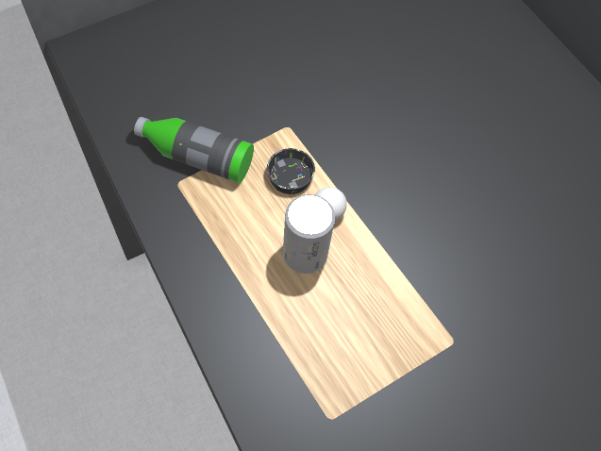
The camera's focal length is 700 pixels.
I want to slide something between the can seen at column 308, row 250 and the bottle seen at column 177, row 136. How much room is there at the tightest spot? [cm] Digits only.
11.4
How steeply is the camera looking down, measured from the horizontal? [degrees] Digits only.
62
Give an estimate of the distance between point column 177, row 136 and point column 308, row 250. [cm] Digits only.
27.8
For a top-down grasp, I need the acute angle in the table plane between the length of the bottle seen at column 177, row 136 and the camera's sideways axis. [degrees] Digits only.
21
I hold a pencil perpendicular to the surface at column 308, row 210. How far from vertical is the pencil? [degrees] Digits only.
0
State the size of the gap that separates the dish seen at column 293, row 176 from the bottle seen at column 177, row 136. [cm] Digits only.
2.8
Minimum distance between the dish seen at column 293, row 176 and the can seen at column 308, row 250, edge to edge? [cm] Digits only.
6.5
